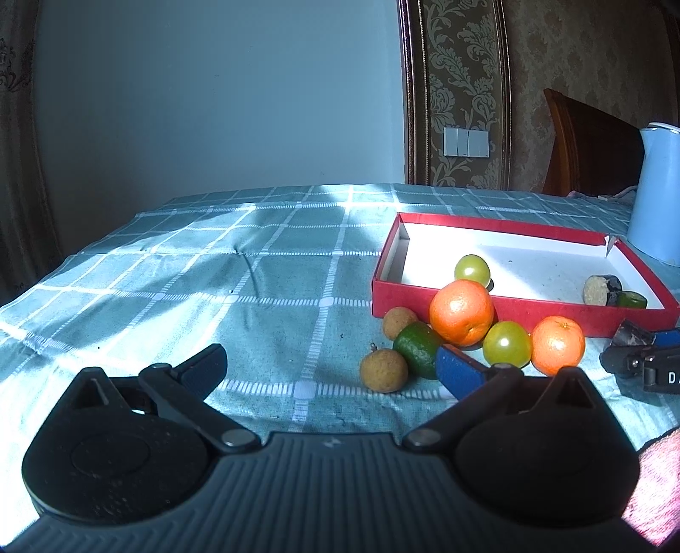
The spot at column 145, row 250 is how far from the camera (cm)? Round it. ~41 centimeters
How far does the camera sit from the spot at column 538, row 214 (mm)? ~498 millimeters
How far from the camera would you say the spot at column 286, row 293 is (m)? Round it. ~0.30 meters
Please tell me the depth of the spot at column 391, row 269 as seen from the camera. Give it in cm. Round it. ~32 centimeters
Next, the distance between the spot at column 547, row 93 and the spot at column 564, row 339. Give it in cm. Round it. ~122 centimeters
